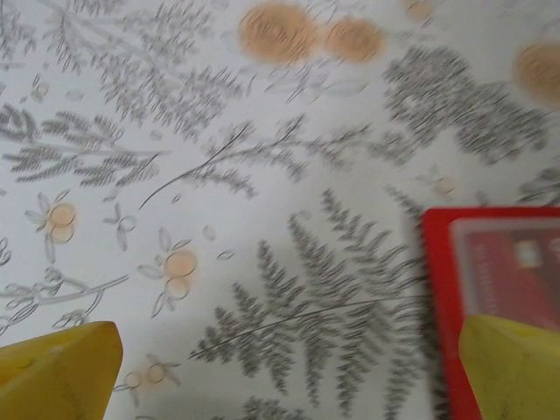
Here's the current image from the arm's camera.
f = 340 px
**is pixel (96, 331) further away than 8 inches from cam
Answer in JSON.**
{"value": false}

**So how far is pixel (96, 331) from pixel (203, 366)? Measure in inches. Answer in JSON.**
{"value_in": 2.4}

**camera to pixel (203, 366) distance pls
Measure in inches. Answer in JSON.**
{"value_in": 5.3}

